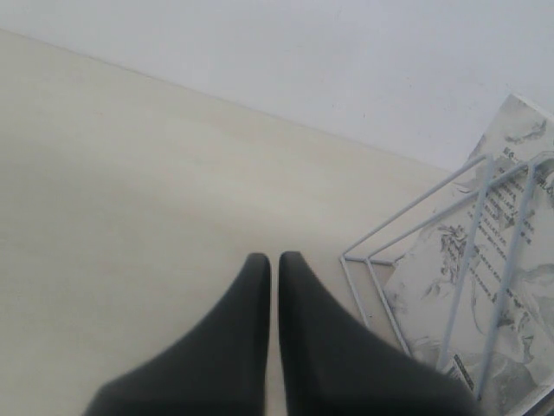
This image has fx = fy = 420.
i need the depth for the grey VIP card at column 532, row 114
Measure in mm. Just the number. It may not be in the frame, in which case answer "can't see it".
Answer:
can't see it
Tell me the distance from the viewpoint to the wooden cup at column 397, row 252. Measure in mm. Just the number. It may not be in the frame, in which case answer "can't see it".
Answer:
can't see it
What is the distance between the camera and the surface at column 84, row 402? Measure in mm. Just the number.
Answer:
260
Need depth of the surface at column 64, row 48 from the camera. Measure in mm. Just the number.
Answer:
657
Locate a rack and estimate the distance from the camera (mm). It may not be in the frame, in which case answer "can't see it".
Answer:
column 462, row 277, 328 mm
